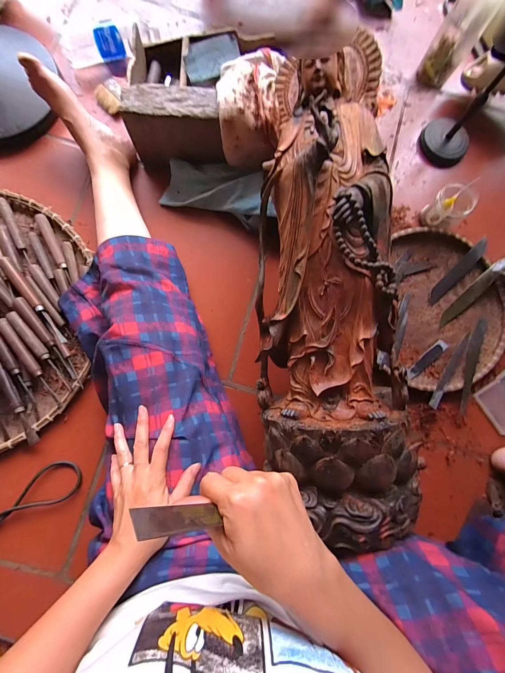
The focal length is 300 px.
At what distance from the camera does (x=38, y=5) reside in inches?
27.18

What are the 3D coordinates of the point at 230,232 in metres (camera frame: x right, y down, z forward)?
(-0.049, -0.226, 0.643)

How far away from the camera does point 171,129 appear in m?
0.549

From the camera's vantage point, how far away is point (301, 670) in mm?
199

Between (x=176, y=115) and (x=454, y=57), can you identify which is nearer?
(x=176, y=115)

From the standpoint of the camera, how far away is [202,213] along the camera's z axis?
645 millimetres

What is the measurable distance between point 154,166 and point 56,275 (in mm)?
300

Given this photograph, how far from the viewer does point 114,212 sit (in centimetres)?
56.9

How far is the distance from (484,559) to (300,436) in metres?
0.299

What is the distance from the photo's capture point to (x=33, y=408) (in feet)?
1.830

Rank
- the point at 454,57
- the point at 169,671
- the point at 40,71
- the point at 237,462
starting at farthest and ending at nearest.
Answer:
the point at 454,57, the point at 40,71, the point at 237,462, the point at 169,671

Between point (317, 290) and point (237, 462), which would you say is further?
point (237, 462)

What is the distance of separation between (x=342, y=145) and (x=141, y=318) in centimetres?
38.4

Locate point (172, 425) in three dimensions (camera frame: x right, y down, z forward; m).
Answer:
(-0.111, 0.124, 0.412)

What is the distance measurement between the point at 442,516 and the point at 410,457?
1.031 ft

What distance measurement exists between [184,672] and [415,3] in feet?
4.257

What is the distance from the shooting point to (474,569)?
346 millimetres

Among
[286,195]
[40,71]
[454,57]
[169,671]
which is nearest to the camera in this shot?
[169,671]

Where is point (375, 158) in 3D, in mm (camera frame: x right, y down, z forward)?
(178, -257, 427)

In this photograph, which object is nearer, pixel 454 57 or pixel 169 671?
pixel 169 671

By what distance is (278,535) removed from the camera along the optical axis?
22.1 cm

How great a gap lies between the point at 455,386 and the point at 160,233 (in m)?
0.686

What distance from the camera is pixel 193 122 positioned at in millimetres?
537
